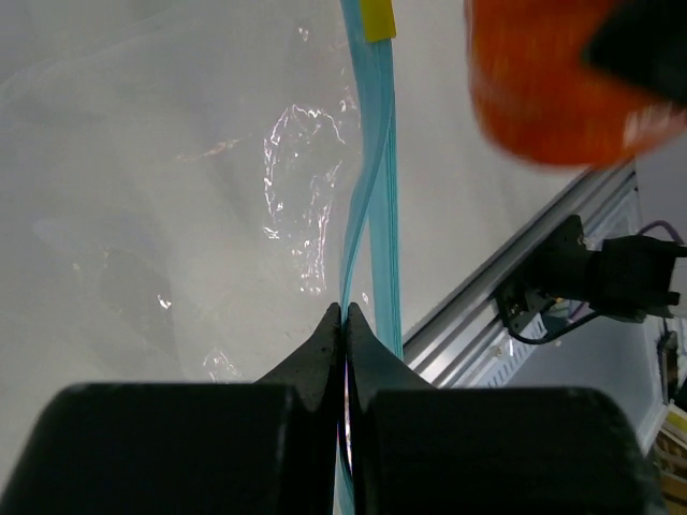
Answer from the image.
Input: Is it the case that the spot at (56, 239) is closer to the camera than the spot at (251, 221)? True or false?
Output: true
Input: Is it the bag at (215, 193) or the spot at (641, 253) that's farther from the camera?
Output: the spot at (641, 253)
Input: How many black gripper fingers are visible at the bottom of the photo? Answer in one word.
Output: Two
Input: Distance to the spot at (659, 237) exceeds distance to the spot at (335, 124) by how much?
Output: approx. 38.1 centimetres
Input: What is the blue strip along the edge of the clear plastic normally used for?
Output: Sealing the bag closed
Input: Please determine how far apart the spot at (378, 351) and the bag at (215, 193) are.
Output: approx. 21.8 centimetres
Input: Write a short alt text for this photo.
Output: A black robot gripper closes on the blue seal of a clear plastic bag, with a blurry orange object nearby.
